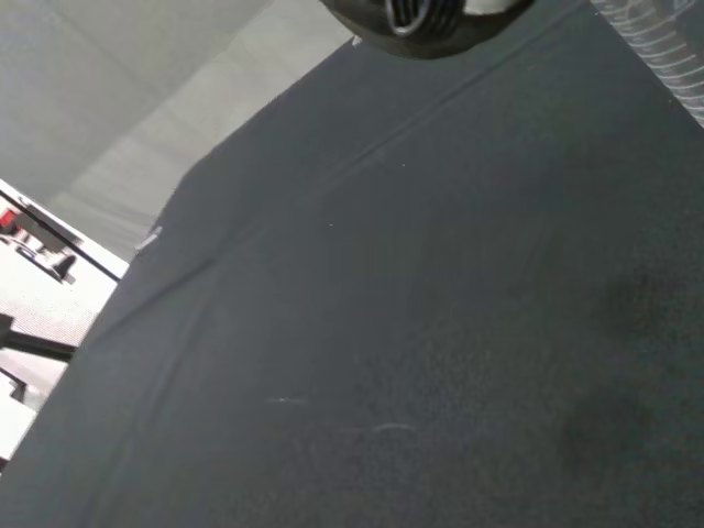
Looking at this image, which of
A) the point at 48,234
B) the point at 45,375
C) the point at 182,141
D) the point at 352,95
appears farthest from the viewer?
the point at 48,234

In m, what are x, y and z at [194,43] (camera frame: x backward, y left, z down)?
(-1.815, 0.431, -0.595)

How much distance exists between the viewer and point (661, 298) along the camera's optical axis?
0.726 feet

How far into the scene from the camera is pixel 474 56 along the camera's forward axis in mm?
473

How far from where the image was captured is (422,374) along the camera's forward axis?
0.918 feet

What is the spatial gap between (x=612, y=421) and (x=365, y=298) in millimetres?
170

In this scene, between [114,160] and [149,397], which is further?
[114,160]

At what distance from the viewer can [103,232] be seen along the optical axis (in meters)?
2.323

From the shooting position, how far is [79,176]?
2.155 metres

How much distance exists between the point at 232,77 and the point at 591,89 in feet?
5.457

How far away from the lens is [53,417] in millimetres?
601

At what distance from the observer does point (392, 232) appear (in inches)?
15.07

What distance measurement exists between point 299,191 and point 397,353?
10.48 inches

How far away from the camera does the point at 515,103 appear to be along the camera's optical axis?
38.3 centimetres

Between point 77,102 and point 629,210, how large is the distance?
6.496ft

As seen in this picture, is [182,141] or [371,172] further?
[182,141]

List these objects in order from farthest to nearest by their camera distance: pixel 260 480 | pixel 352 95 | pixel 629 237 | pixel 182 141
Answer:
pixel 182 141
pixel 352 95
pixel 260 480
pixel 629 237

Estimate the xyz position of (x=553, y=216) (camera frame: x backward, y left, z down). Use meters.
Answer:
(-0.290, -0.085, -0.021)

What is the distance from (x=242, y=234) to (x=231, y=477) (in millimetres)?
275

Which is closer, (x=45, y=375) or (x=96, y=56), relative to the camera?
(x=96, y=56)

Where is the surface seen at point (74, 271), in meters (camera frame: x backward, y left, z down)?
(-3.017, 1.251, 0.027)

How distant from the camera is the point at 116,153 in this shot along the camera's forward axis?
81.96 inches

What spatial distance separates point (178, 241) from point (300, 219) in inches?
9.82
